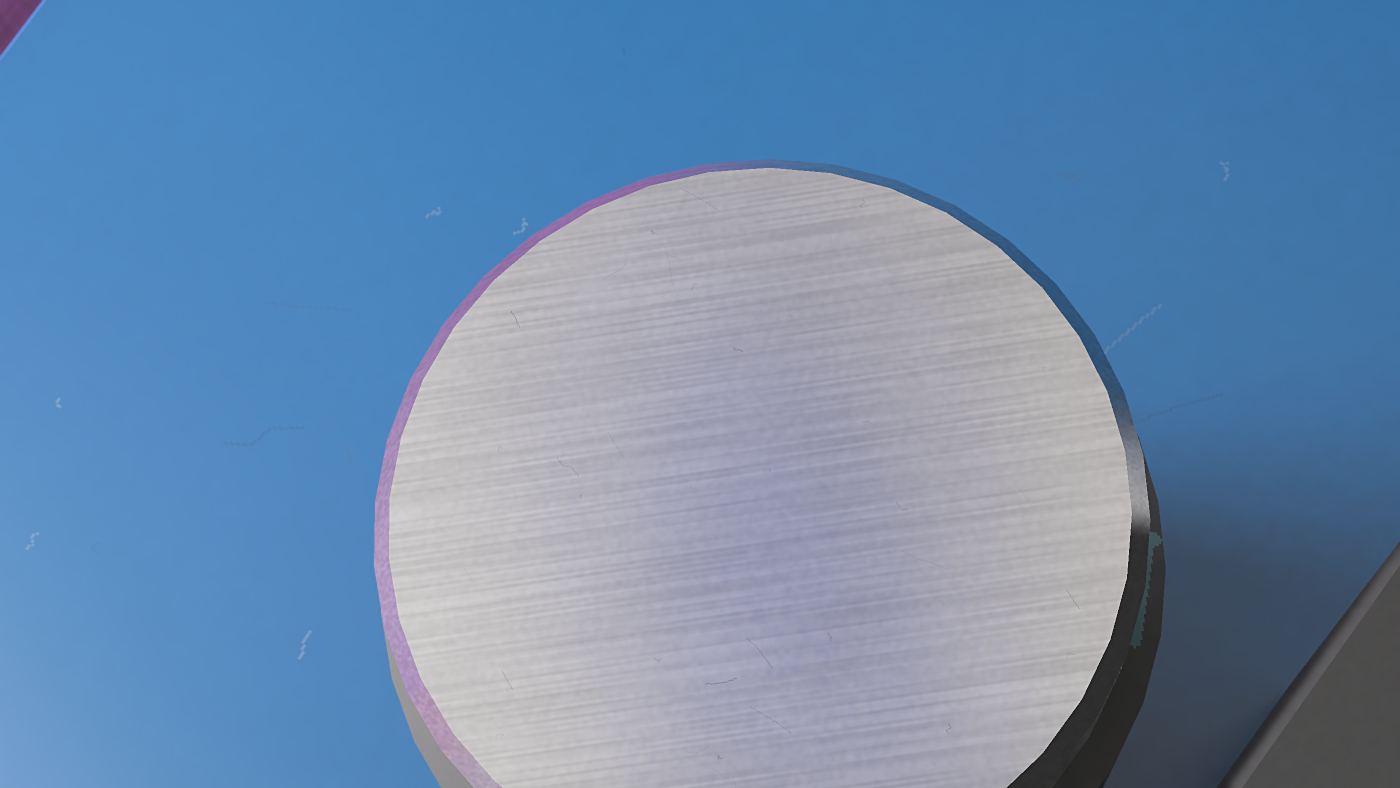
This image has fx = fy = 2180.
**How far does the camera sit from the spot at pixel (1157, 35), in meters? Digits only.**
0.371

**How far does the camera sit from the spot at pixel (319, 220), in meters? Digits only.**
0.374

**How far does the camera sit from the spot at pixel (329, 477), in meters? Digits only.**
0.358

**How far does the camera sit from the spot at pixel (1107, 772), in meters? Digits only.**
0.228

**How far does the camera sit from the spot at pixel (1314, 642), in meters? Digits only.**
0.334

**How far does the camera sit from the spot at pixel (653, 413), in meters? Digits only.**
0.225

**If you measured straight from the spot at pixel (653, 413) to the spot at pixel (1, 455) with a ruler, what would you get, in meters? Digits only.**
0.180

